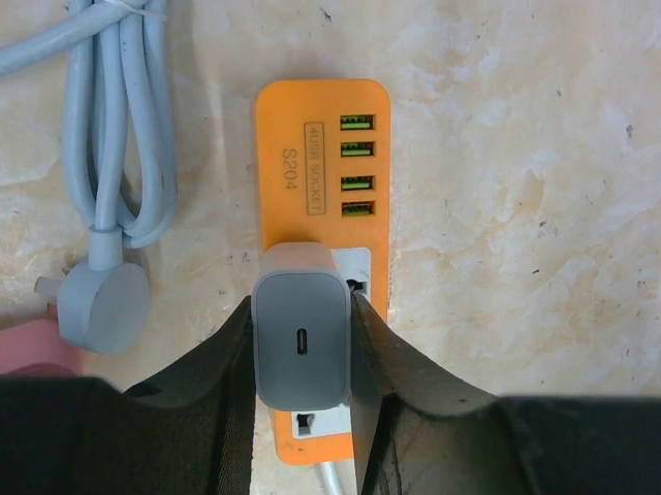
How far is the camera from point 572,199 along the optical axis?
224mm

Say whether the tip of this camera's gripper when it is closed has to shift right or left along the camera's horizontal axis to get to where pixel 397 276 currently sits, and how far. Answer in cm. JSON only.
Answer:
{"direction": "right", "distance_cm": 3.9}

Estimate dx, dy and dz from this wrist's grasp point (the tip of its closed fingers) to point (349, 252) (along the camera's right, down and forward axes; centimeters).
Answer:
(1.5, -1.8, 2.3)

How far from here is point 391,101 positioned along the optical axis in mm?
192

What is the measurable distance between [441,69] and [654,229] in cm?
14.6

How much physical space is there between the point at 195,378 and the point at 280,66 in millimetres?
139

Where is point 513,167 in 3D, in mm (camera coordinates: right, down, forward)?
(85, -37, 213)

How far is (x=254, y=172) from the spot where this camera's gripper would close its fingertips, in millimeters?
68

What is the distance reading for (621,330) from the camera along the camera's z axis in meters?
0.253

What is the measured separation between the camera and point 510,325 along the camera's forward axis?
9.29 inches

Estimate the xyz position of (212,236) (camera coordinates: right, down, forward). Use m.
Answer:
(-0.051, -0.005, 0.190)

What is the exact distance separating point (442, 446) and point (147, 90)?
0.137 m

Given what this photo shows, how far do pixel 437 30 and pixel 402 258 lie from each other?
100 mm

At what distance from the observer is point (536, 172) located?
0.216m

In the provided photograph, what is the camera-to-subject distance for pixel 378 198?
0.170 metres

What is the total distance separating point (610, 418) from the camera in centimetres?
3.4

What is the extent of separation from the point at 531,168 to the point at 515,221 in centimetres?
2.6

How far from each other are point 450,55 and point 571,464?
188mm

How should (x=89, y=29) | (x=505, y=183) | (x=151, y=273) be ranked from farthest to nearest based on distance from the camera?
(x=505, y=183) > (x=151, y=273) > (x=89, y=29)

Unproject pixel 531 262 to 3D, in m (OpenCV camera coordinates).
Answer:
(0.100, 0.008, 0.229)

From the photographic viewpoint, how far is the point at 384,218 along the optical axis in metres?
0.172

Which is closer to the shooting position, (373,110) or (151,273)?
(373,110)

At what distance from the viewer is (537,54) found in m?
0.201

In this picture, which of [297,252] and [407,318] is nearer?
[297,252]

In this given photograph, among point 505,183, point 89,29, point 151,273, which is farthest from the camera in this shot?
point 505,183

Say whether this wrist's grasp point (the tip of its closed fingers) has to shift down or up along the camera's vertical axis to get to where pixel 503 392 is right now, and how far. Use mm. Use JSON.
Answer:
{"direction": "down", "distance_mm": 60}

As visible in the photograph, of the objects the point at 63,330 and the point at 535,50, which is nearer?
the point at 63,330
